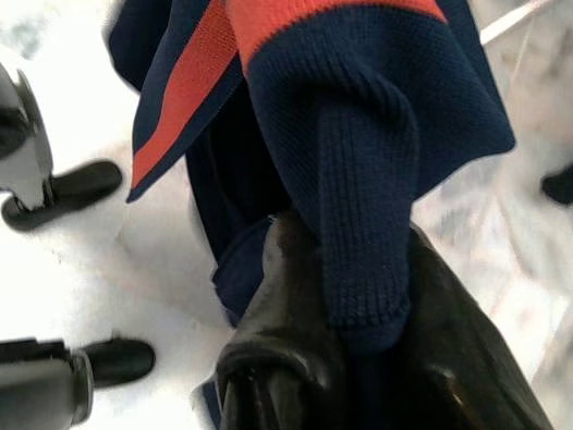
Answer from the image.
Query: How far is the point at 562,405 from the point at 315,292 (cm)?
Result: 93.4 cm
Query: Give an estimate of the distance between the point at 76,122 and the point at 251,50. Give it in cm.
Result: 79.1 cm
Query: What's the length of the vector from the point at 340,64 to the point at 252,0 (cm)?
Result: 1.8 cm
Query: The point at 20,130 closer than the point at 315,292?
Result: no
